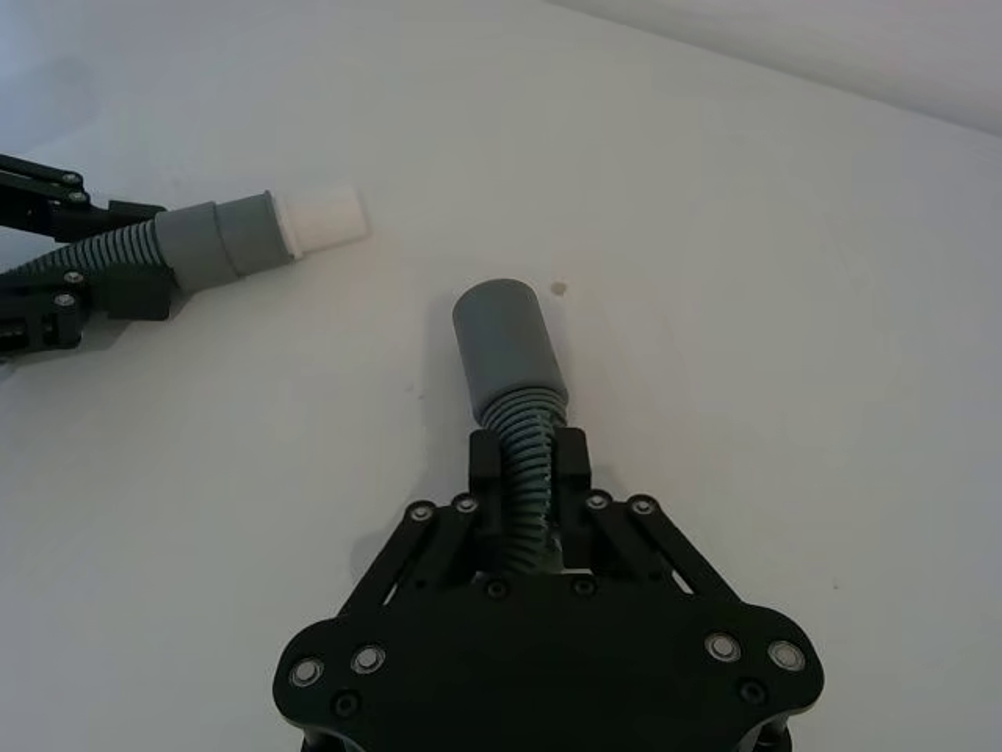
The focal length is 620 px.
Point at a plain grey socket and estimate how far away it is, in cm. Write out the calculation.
Pixel: (509, 350)
Opposite edges: (462, 360), (547, 333)
Size in the image = √((547 − 462)² + (360 − 333)²) = 89 px
Physical size ≈ 2.5 cm
Depth = focal length × physical size ÷ size in the image = 620 × 2.5 ÷ 89 = 17.4 cm
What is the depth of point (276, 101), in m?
0.235
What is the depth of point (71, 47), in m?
0.252
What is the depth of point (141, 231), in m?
0.178
